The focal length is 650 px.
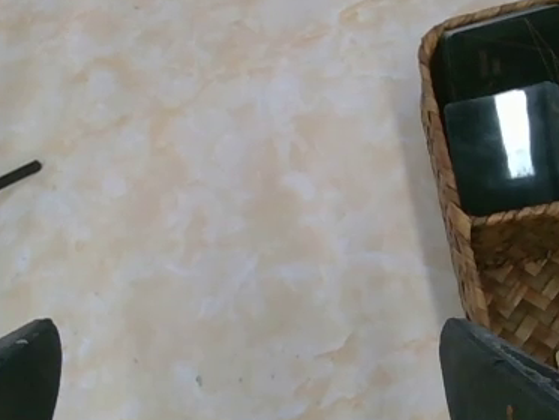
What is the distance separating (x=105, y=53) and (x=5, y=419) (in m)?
0.417

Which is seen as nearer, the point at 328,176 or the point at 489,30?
the point at 489,30

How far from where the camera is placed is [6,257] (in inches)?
17.57

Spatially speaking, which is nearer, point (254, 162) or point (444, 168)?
point (444, 168)

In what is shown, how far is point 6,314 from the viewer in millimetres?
429

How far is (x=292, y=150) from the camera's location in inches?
16.47

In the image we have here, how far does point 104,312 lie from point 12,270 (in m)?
0.081

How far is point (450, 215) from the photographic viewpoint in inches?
11.69

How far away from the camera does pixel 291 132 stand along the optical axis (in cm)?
42.4

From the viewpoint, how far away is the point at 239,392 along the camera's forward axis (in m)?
0.370

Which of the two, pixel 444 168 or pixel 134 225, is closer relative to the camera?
pixel 444 168

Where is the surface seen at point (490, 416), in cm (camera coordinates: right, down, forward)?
(3.8, 3.8, 11.7)

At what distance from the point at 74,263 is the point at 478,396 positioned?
1.164 feet

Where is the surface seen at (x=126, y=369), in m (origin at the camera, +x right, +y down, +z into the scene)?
(-0.094, 0.098, 0.393)

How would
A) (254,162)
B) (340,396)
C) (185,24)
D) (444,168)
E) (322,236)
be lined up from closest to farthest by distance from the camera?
(444,168)
(340,396)
(322,236)
(254,162)
(185,24)

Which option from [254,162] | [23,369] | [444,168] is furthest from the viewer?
[254,162]

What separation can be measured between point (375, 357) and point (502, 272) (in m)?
0.084

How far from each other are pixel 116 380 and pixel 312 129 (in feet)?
0.655

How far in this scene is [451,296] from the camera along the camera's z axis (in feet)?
1.177

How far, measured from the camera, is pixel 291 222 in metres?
0.400

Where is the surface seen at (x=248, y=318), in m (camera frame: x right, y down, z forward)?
(-0.019, 0.065, 0.385)

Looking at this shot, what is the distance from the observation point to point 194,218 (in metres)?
0.419
